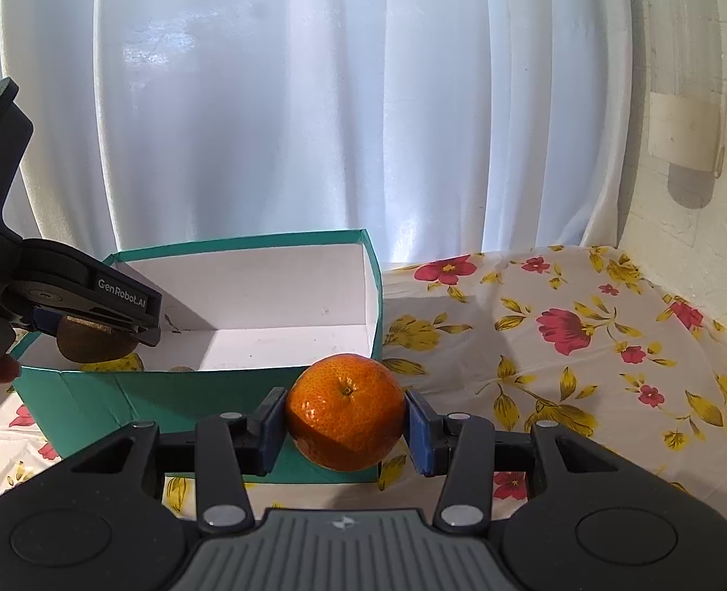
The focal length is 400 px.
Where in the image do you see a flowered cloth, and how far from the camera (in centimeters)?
[581, 349], 38.0 centimeters

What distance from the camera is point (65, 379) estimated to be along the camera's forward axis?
0.691 ft

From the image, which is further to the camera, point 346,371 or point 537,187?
point 537,187

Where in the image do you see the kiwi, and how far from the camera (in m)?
(92, 344), 0.219 m

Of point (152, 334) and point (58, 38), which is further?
point (58, 38)

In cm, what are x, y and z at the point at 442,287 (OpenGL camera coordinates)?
(10.1, 1.0, -50.9)

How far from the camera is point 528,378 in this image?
350mm

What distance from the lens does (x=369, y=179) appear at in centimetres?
49.5

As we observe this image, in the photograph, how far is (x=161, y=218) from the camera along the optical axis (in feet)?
1.500

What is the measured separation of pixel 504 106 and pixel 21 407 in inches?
26.69

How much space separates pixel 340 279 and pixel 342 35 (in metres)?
0.281

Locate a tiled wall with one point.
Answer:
(717, 208)

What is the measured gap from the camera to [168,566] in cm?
4.0

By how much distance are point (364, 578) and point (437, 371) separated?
33.5 cm

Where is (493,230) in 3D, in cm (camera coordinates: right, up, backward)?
(18.3, 9.1, -54.4)

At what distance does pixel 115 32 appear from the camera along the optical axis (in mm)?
316

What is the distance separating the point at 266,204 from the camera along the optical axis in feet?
1.606

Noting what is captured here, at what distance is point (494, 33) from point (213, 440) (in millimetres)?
510

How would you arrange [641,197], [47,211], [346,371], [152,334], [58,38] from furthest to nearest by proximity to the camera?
1. [641,197]
2. [47,211]
3. [58,38]
4. [152,334]
5. [346,371]

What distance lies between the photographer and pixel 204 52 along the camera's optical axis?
14.67 inches
